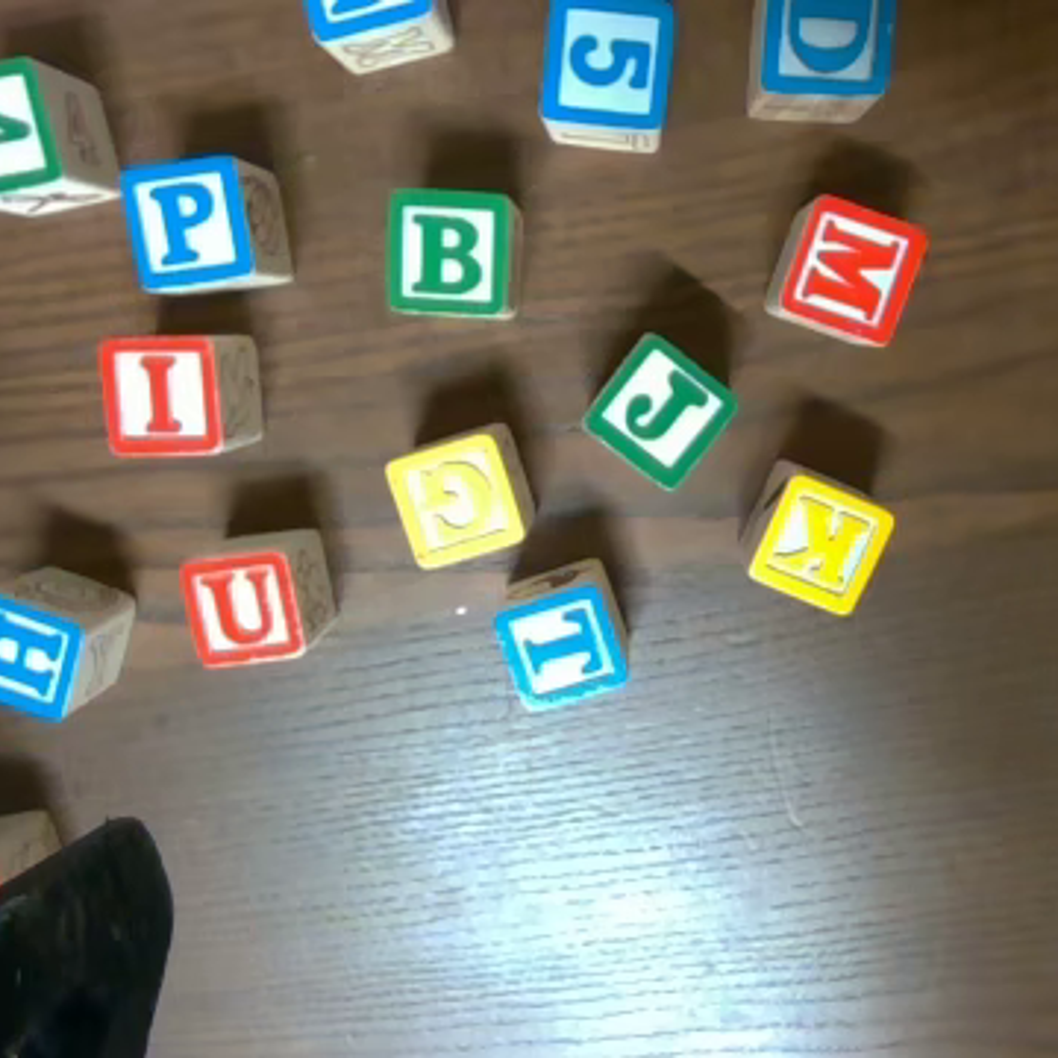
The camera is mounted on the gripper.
Is the green-faced cube near (16, 116) neither right of the centre nor in the exact middle of the photo?
yes
Suppose a detector swapped the horizontal pixel positions of the green-faced cube near (16, 116) and the yellow block near (818, 548), with x growing rightward. Would the x-value it gives the yellow block near (818, 548) be too small or too large?
too small
Suppose the yellow block near (818, 548) gets flicked horizontally so it crosses the whole picture before leaving. Does it go right or left?
left
